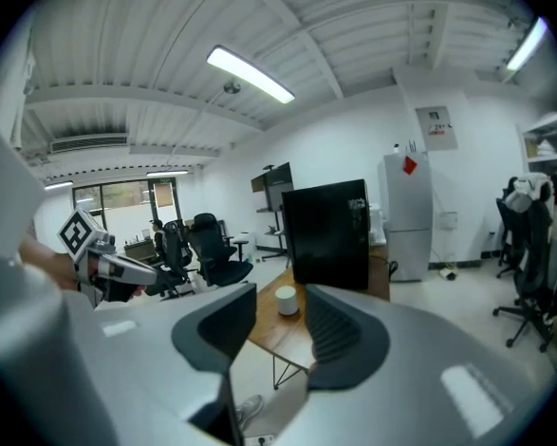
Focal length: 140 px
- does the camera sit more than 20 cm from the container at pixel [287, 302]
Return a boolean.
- true
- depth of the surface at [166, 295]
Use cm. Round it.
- approximately 176 cm
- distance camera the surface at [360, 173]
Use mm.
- approximately 1875 mm
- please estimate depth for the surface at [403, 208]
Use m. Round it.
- approximately 1.23 m
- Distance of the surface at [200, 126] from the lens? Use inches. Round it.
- approximately 94 in
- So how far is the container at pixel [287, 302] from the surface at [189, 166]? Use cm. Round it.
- approximately 614 cm
